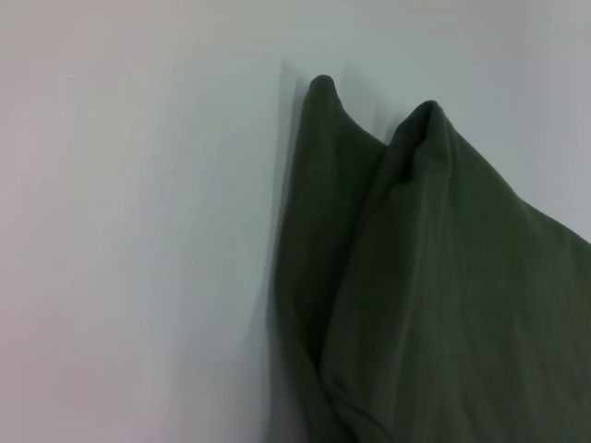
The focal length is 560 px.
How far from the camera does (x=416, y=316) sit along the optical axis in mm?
262

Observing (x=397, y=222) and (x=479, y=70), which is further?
(x=479, y=70)

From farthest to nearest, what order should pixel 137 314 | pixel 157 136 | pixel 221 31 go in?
1. pixel 221 31
2. pixel 157 136
3. pixel 137 314

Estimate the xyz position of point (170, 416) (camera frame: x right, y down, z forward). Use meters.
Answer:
(-0.038, 0.061, 0.180)

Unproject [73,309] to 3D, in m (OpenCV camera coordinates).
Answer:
(-0.064, 0.025, 0.168)

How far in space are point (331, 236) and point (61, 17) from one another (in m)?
0.136

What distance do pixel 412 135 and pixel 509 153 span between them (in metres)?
0.175

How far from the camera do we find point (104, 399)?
0.166m

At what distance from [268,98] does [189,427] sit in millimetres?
145

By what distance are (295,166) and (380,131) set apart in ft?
0.261

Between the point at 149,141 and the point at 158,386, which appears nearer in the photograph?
the point at 158,386

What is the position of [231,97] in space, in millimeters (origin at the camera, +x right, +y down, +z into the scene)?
(-25, -55, 241)

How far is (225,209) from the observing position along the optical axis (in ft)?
0.720

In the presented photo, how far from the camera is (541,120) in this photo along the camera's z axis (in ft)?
1.605

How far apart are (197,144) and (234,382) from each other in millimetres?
91

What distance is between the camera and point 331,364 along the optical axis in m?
0.222

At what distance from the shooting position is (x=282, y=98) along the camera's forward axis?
0.863 feet

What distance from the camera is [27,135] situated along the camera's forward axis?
0.175 meters

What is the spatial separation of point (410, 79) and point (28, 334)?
273mm

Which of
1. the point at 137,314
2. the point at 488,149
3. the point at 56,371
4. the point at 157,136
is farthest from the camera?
the point at 488,149

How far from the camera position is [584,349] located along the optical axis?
0.380m

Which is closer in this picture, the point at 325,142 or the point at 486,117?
the point at 325,142

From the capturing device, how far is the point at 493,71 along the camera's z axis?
0.449 m
